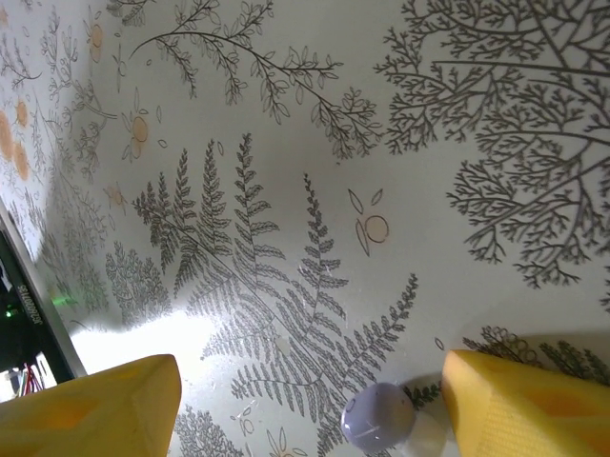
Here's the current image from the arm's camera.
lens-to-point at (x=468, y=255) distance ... 8.7 cm
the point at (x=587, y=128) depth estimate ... 7.0 cm
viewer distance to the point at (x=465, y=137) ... 8.4 cm
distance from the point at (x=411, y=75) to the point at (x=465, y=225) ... 3.8 cm
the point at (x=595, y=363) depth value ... 7.5 cm
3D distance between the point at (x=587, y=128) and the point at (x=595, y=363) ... 4.7 cm
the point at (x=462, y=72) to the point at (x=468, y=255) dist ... 4.1 cm
